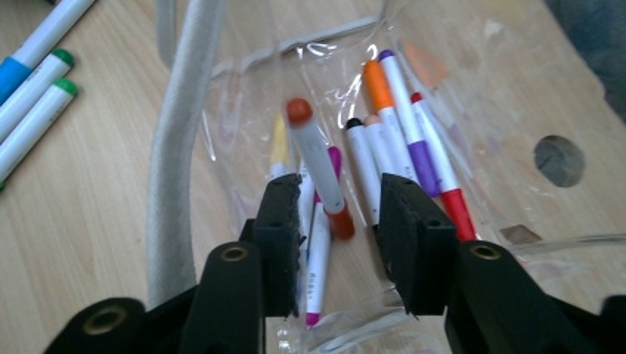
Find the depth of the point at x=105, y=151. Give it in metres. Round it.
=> 0.25m
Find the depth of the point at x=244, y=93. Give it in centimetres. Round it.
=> 27cm
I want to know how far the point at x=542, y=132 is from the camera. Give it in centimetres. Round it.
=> 30cm
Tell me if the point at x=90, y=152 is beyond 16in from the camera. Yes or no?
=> no
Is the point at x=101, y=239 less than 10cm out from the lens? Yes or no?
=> no
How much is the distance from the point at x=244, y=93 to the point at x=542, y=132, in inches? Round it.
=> 11in
